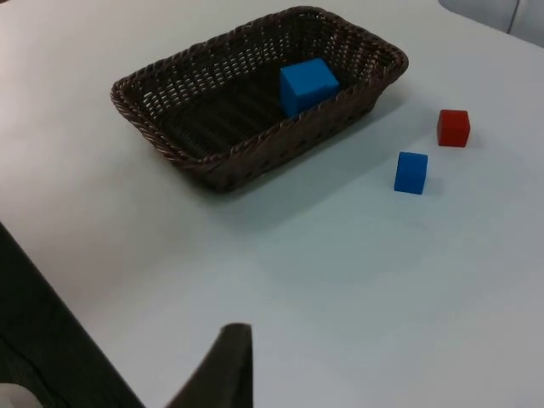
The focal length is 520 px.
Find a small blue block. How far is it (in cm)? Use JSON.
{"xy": [308, 82], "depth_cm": 55.2}
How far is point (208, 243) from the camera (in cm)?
49.7
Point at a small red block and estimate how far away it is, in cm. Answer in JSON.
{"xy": [454, 125], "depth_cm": 56.1}
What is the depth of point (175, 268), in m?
0.48
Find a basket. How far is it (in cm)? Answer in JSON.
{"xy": [205, 104], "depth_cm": 62.6}
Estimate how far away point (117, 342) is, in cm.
43.0
